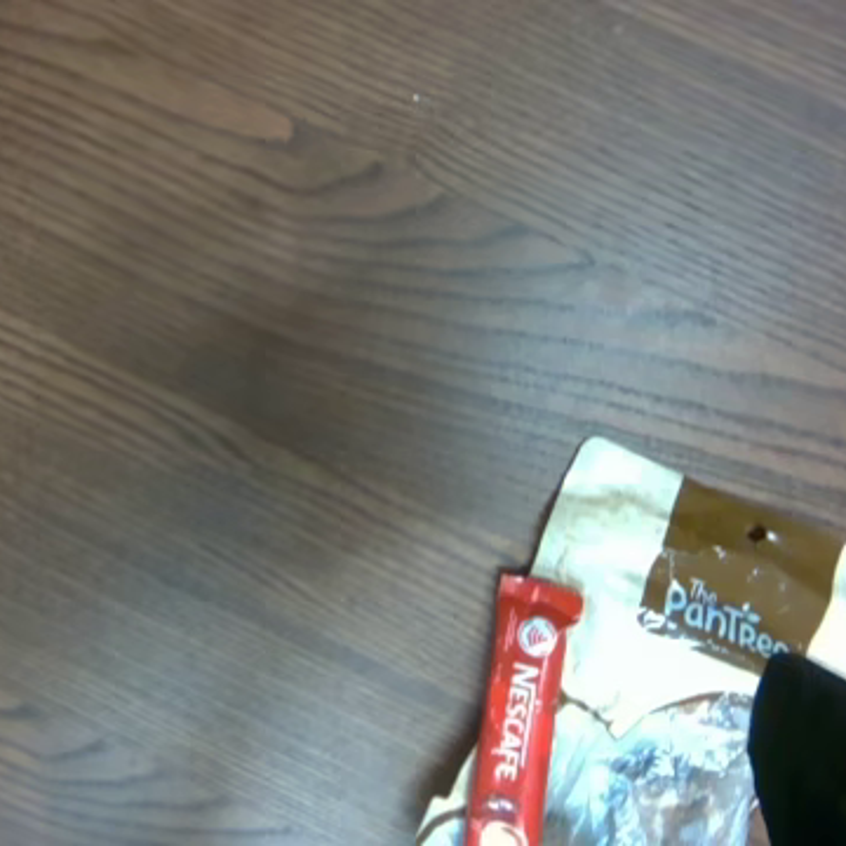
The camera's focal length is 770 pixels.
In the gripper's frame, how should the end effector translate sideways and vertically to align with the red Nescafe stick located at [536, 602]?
You'd move 7.8 centimeters right and 12.9 centimeters down.
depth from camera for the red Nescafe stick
Estimated at 30.9 centimeters.
